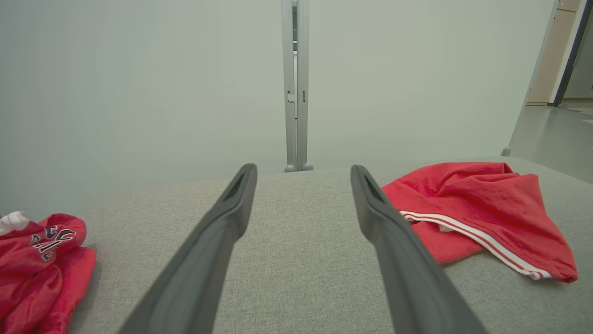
measured depth of the garment located at 483,209 - 11.8 inches
the spot at pixel 390,22 depth from viewpoint - 27.2 inches
the spot at pixel 378,155 to the spot at pixel 95,23 depth separation - 13.3 inches
depth to the spot at pixel 281,139 - 31.2 inches
